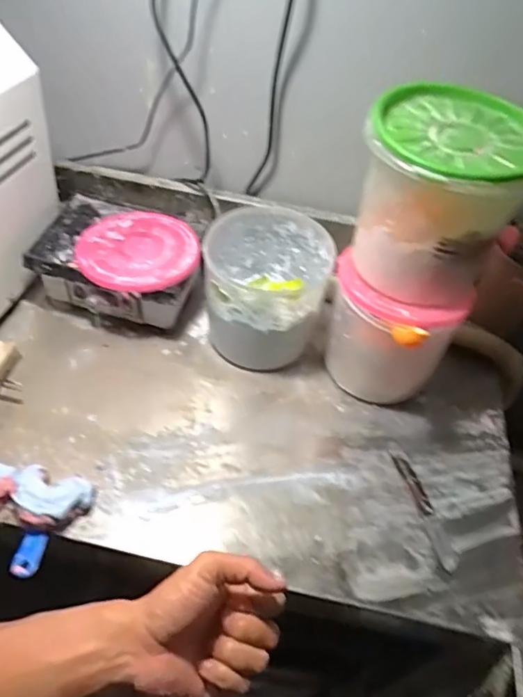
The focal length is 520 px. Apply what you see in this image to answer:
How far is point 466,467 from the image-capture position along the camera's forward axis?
0.632 meters

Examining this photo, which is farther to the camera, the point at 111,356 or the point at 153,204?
the point at 153,204

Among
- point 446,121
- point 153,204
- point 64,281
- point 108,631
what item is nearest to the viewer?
point 108,631

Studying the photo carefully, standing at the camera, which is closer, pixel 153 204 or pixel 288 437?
pixel 288 437

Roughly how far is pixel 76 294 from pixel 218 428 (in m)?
0.267

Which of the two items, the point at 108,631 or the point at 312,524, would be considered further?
the point at 312,524

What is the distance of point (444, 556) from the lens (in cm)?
55.2

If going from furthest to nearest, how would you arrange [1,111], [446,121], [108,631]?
[1,111], [446,121], [108,631]

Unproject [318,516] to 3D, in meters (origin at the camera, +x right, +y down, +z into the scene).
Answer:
(0.063, 0.186, 0.580)

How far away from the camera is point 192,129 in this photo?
0.709 meters

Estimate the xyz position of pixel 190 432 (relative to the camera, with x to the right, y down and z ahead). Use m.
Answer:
(-0.085, 0.101, 0.631)

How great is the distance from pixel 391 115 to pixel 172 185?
0.371 metres

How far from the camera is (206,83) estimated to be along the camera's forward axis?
0.681m

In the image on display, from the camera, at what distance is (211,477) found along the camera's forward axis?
60.0cm

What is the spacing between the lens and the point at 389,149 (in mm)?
464

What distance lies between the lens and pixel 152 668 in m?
0.353

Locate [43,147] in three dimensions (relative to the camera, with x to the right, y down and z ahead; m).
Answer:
(-0.285, -0.263, 0.685)

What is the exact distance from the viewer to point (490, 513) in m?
0.592

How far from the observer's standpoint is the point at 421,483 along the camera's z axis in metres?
0.608

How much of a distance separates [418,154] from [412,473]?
353 mm

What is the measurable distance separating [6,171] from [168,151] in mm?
223

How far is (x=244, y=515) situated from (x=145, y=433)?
0.153 metres

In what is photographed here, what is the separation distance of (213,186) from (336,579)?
55.1cm
